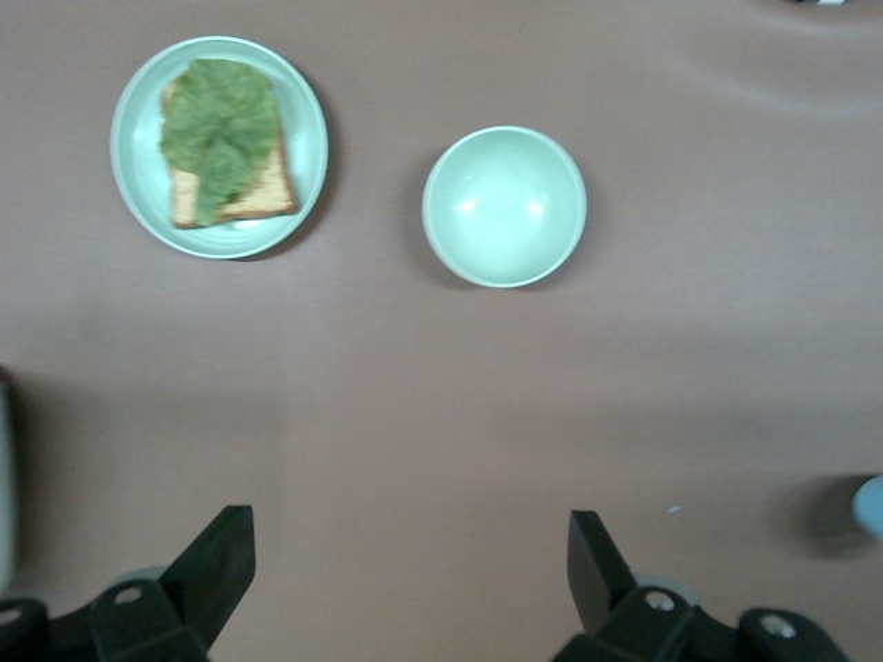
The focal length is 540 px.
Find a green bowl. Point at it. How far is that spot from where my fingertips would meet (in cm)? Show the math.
Where the fingertips would meet: at (412, 539), depth ≈ 16.4 cm
Green bowl: at (504, 193), depth ≈ 49.2 cm
Ahead = object depth - fingertip depth = 49.2 - 16.4 = 32.8 cm
Right of the fingertips ≈ 6.4 cm
Down from the fingertips ≈ -19.4 cm
Straight-line distance = √(ahead² + right² + down²) = √(32.8² + 6.4² + (-19.4)²) = 38.6 cm
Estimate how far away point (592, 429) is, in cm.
51.9
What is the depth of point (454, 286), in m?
0.511
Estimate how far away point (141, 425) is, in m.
0.532
